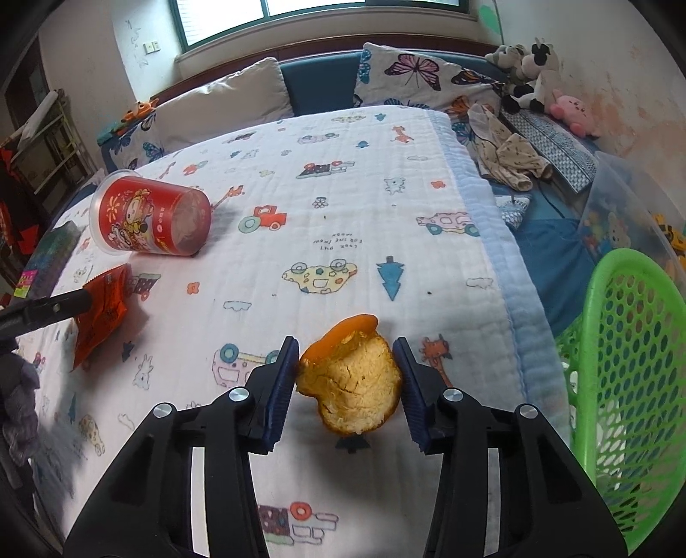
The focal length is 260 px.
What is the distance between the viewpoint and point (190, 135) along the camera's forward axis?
0.842 m

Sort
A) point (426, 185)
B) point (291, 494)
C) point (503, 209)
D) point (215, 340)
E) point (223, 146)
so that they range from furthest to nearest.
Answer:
point (503, 209)
point (223, 146)
point (426, 185)
point (215, 340)
point (291, 494)

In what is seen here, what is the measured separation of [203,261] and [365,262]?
0.437 ft

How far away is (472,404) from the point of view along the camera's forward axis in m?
0.067

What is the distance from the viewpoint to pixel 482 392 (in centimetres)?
11.5

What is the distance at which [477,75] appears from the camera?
0.729 meters

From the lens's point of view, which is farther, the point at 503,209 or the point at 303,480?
the point at 503,209

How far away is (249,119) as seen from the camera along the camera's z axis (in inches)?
33.20

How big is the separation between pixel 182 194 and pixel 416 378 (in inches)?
7.94

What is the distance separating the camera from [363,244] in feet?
0.610

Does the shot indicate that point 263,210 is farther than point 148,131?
No

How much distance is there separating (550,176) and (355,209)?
2.832 feet

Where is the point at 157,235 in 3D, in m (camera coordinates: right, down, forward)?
(-0.147, -0.032, 0.168)

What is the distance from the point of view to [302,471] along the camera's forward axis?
0.103 meters

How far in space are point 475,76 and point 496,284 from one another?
1075 millimetres

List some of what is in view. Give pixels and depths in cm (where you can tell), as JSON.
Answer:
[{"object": "orange peel", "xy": [354, 382], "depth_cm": 9.7}, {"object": "green basket", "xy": [626, 386]}]

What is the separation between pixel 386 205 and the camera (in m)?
0.209

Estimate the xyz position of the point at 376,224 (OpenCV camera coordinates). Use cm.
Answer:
(2.4, -4.0, 19.7)
